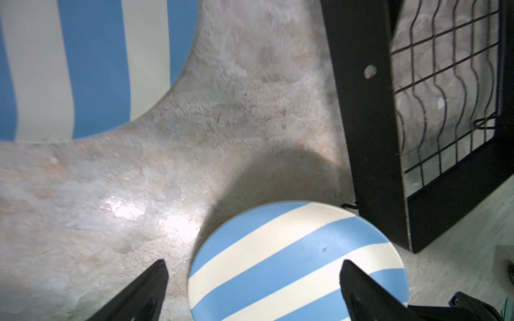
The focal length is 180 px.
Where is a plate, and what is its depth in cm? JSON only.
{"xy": [268, 262], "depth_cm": 16.5}
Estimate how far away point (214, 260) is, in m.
0.16
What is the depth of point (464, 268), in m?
0.35
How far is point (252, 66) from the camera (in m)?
0.16
